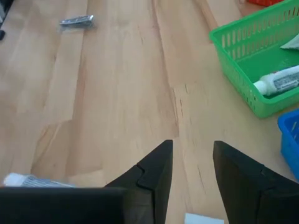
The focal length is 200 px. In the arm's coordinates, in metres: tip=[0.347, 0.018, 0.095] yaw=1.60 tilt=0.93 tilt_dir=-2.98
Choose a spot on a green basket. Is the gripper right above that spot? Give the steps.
Green basket: pixel (263, 50)
Where the gripper would land: (207, 189)
Error right in the picture ≈ 0.090 m
Error up in the picture ≈ 0.175 m
Picture right, in the arm's axes = (cos(yaw), sin(yaw)) = (cos(1.60), sin(1.60)) = (-0.029, 1.000)
Picture up, in the arm's axes = (-sin(yaw), cos(yaw)) = (-1.000, -0.029)
Move = error right · picture right + error up · picture up = 0.090 · (-0.029, 1.000) + 0.175 · (-1.000, -0.029) = (-0.178, 0.085) m
New position = tip + move = (0.347, 0.018) + (-0.178, 0.085) = (0.169, 0.103) m
Distance to move = √((-0.178)² + 0.085²) = 0.197 m
Lined up (within 0.02 m)? 0.197 ≥ 0.02, so no
